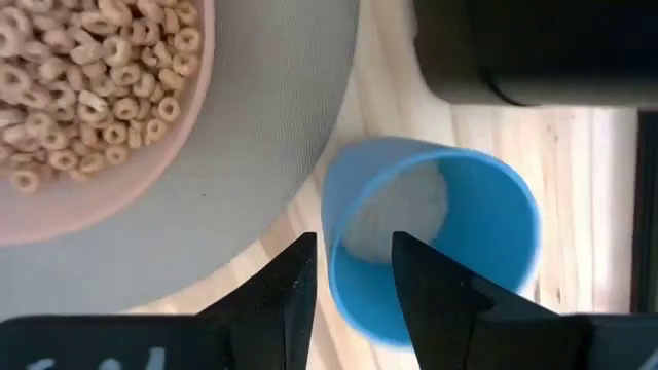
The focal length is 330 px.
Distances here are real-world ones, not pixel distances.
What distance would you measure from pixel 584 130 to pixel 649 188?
0.239 ft

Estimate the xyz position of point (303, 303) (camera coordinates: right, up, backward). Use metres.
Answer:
(-0.006, -0.027, -0.077)

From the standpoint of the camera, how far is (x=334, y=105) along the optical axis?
0.202m

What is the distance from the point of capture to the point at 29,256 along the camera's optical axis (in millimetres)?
197

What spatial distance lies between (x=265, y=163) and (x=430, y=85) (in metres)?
0.107

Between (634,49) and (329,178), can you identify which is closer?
(634,49)

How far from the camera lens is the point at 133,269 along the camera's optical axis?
20.9cm

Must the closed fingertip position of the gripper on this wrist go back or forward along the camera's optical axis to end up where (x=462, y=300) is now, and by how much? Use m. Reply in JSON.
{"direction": "back", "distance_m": 0.046}

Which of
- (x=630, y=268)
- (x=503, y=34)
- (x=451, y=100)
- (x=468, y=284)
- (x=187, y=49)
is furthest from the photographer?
(x=630, y=268)

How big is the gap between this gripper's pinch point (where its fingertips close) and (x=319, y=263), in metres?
0.127

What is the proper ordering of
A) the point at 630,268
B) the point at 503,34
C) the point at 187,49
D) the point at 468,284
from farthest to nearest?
the point at 630,268, the point at 187,49, the point at 503,34, the point at 468,284

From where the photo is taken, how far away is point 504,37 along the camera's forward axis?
12.2cm

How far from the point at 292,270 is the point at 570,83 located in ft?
0.345

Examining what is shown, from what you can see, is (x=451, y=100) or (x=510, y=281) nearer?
(x=510, y=281)

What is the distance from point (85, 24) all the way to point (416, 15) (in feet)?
0.498

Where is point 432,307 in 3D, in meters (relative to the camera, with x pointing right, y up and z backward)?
(0.024, -0.027, -0.076)

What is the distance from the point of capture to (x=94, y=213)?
0.139 meters

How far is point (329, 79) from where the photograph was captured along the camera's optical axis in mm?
197

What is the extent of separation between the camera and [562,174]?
0.794ft

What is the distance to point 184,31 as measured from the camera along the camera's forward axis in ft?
0.468

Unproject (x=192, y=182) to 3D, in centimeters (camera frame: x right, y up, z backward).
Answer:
(-8.1, 0.3, -19.9)

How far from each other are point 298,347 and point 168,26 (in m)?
0.137

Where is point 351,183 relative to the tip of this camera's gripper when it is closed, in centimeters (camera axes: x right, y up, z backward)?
(-0.1, 2.0, -2.5)

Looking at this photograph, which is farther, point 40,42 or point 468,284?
point 40,42

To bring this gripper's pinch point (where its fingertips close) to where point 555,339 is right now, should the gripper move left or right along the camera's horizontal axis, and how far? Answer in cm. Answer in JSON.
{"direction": "right", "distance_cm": 1.8}

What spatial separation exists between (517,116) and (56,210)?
263 mm

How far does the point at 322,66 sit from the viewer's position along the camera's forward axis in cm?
19.3
